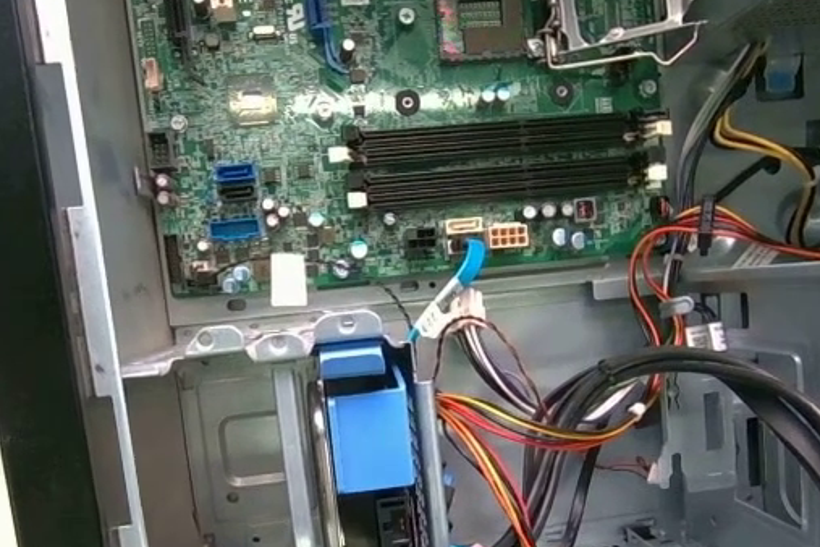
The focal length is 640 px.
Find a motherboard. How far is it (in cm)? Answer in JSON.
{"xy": [359, 117], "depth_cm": 30.9}
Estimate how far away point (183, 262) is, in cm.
30.6
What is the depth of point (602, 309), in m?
0.34
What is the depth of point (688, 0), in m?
0.29
